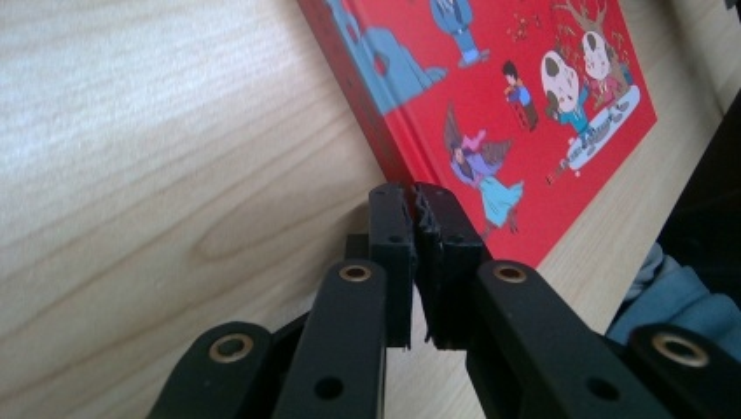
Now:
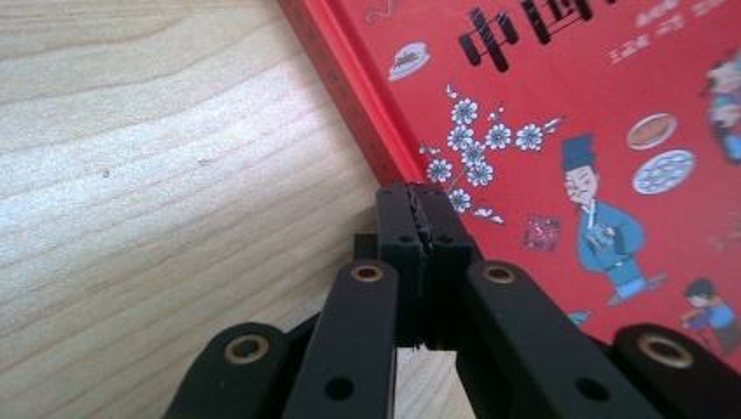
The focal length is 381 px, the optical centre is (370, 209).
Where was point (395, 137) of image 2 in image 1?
moved
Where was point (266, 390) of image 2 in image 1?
on the gripper
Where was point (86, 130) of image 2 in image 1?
out of view
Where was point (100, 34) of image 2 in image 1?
out of view
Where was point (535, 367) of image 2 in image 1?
on the gripper
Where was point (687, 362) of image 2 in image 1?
on the gripper
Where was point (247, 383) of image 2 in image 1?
on the gripper
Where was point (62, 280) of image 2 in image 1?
out of view
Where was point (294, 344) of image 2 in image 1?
on the gripper
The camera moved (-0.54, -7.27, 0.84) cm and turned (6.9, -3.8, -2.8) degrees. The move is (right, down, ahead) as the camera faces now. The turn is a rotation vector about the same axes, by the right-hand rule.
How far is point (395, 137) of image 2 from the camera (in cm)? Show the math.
Same point in image 1: it moved, so can't triangulate
Estimated depth ≈ 10.0 cm
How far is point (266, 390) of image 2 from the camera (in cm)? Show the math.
Same point in image 1: it moves with the camera, so can't triangulate
Estimated depth ≈ 5.0 cm
